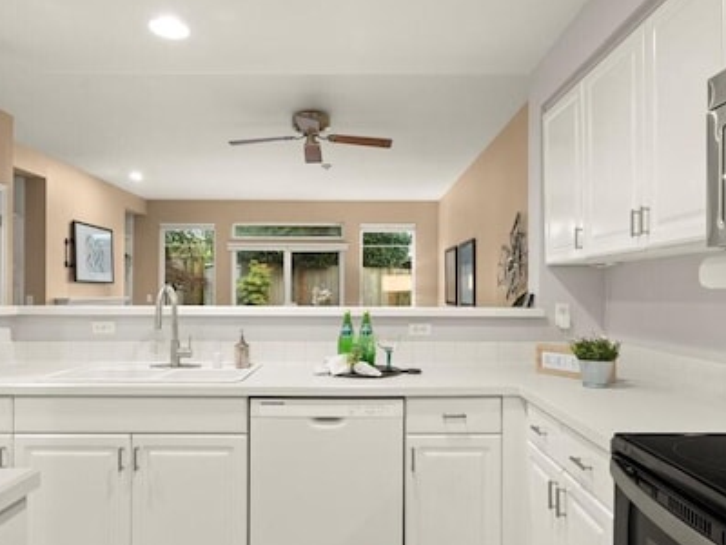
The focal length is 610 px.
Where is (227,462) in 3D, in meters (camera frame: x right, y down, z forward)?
(-0.50, 0.70, 2.23)

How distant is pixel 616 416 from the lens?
1632mm

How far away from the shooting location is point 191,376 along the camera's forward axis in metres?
2.55

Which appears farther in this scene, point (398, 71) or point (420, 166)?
point (420, 166)

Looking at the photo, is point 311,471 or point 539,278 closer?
point 311,471

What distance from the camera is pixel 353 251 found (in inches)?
317

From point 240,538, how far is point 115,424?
62 centimetres

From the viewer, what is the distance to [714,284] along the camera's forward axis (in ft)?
5.31

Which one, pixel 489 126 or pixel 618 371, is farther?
pixel 489 126

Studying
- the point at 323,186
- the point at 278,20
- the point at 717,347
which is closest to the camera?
the point at 717,347

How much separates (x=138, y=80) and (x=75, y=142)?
63.8 inches

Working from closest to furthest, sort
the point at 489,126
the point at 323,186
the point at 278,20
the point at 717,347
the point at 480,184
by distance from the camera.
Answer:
the point at 717,347 < the point at 278,20 < the point at 489,126 < the point at 480,184 < the point at 323,186

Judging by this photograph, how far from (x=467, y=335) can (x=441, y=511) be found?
897 mm

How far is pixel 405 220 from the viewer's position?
26.5ft

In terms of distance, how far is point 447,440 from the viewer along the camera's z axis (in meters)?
2.25

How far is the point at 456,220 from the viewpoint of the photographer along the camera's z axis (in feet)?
21.6

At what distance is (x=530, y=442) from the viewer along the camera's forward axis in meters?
2.12

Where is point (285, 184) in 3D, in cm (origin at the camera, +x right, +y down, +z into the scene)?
(-86, -98, 684)

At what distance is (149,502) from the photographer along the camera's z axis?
222 centimetres

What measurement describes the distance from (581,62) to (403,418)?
4.98 ft

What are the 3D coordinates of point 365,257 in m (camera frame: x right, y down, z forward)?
(0.04, -0.20, 8.09)

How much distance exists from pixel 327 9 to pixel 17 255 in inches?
146

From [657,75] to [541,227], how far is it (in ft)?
3.90
